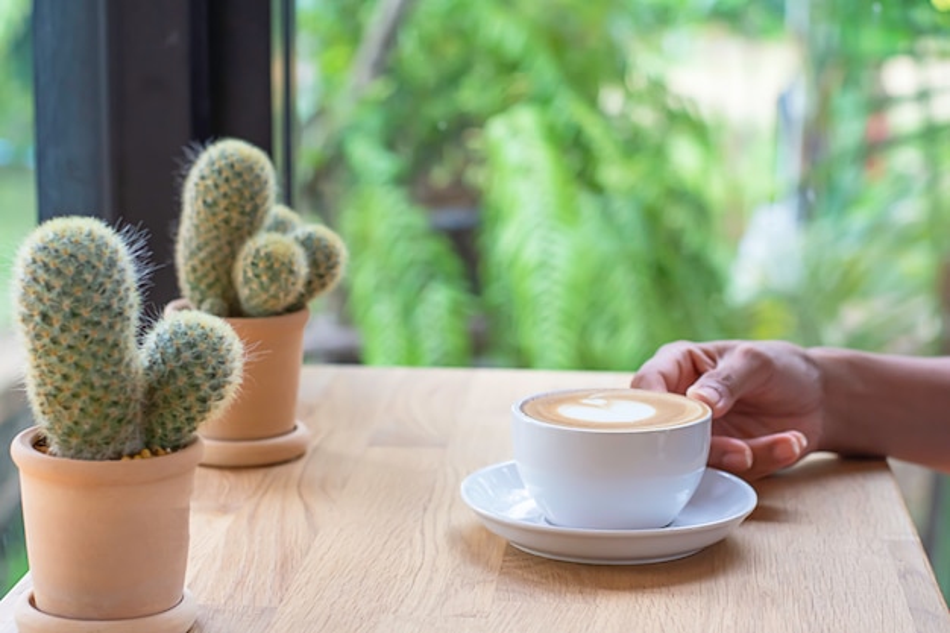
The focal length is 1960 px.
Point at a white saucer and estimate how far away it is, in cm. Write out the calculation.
Pixel: (607, 544)
Edge pixels: (465, 501), (738, 522)
Size in pixels = √((738 - 465)² + (522 - 501)²) = 274 px
True size ≈ 14.1 cm
Distance = focal length · true size / size in pixels = 1960 · 14.1 / 274 = 100.9 cm
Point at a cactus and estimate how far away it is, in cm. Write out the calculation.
Pixel: (105, 345)
Edge pixels: (29, 236), (178, 445)
Size in pixels = √((178 - 29)² + (445 - 236)²) = 257 px
True size ≈ 11.6 cm
Distance = focal length · true size / size in pixels = 1960 · 11.6 / 257 = 88.5 cm
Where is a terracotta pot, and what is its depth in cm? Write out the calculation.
Pixel: (261, 395)
Edge pixels: (248, 465), (275, 316)
Size in pixels = √((275 - 248)² + (465 - 316)²) = 151 px
True size ≈ 9.0 cm
Distance = focal length · true size / size in pixels = 1960 · 9.0 / 151 = 116.8 cm
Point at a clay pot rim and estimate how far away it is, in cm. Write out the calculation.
Pixel: (100, 466)
Edge pixels: (11, 456), (195, 466)
Size in pixels = √((195 - 11)² + (466 - 456)²) = 184 px
True size ≈ 8.3 cm
Distance = focal length · true size / size in pixels = 1960 · 8.3 / 184 = 88.4 cm
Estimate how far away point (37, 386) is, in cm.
88.4
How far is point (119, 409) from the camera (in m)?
0.89
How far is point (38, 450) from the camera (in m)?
0.91
